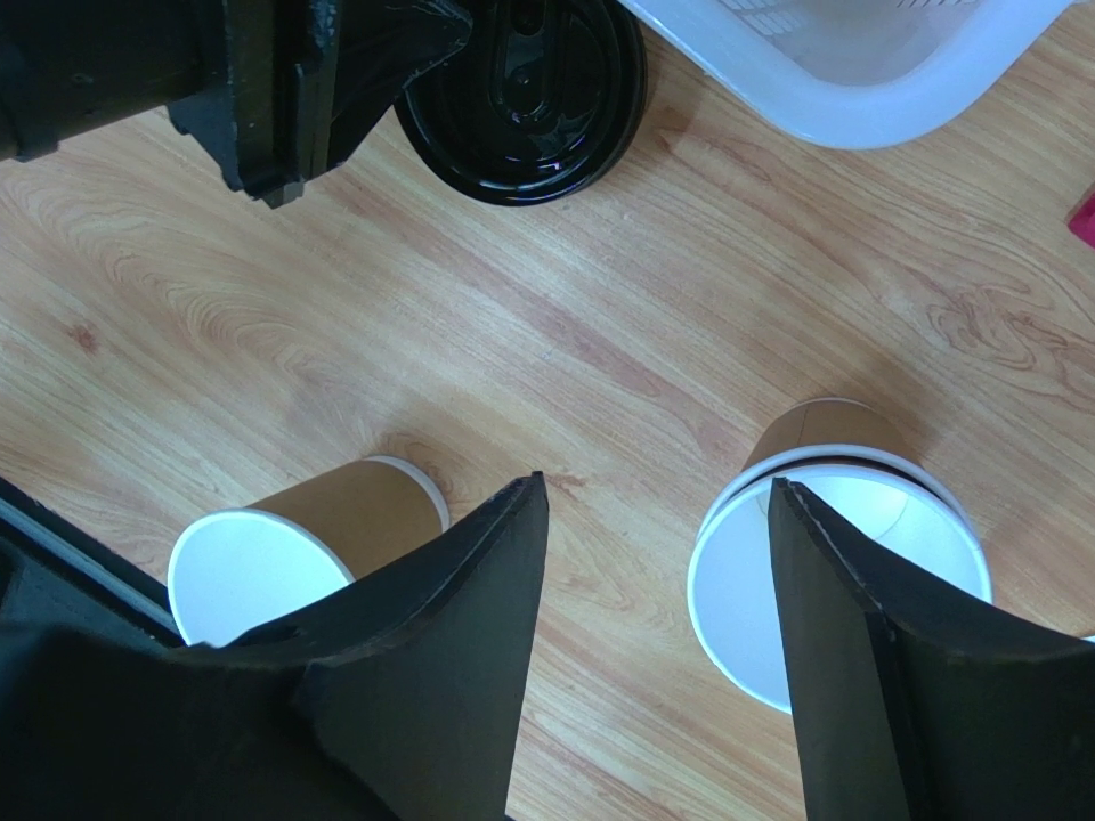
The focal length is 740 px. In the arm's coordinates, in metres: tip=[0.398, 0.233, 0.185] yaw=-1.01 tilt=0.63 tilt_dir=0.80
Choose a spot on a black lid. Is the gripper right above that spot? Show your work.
Black lid: pixel (522, 115)
Going straight down, the gripper lands at: (729, 341)
Gap right in the picture ≈ -0.076 m
Gap up in the picture ≈ 0.088 m
Picture right, in the arm's axes = (cos(yaw), sin(yaw)) = (cos(-1.01), sin(-1.01)) = (0.532, -0.847)
Picture up, in the arm's axes = (-sin(yaw), cos(yaw)) = (0.847, 0.532)
Move = gap right · picture right + gap up · picture up = -0.076 · (0.532, -0.847) + 0.088 · (0.847, 0.532) = (0.034, 0.111) m
New position = tip + move = (0.398, 0.233) + (0.034, 0.111) = (0.432, 0.344) m
Length of the move = √(0.034² + 0.111²) = 0.116 m
Lined up (within 0.02 m)? 0.116 ≥ 0.02, so no
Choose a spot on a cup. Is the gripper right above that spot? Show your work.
Cup: pixel (269, 554)
Going straight down, the gripper lands at: (729, 341)
Gap right in the picture ≈ -0.163 m
Gap up in the picture ≈ -0.069 m
Picture right, in the arm's axes = (cos(yaw), sin(yaw)) = (cos(-1.01), sin(-1.01)) = (0.532, -0.847)
Picture up, in the arm's axes = (-sin(yaw), cos(yaw)) = (0.847, 0.532)
Move = gap right · picture right + gap up · picture up = -0.163 · (0.532, -0.847) + (-0.069) · (0.847, 0.532) = (-0.145, 0.101) m
New position = tip + move = (0.398, 0.233) + (-0.145, 0.101) = (0.253, 0.334) m
Length of the move = √((-0.145)² + 0.101²) = 0.177 m
Lined up (within 0.02 m)? 0.177 ≥ 0.02, so no
